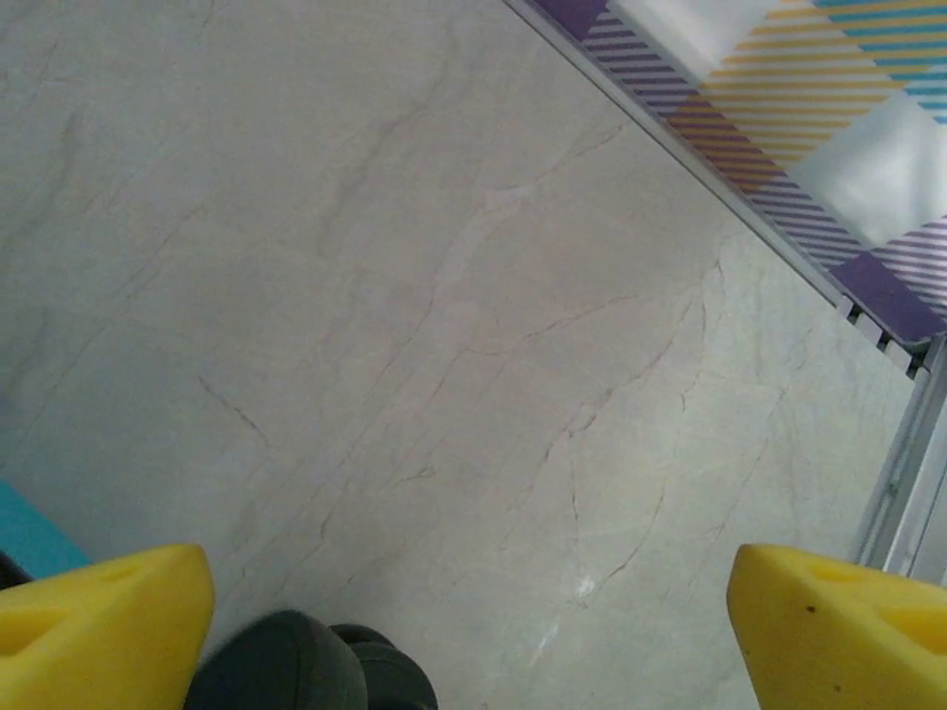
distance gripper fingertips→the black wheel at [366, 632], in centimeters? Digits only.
17.8

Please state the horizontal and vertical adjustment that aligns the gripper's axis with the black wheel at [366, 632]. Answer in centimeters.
4.2 left, 14.0 down

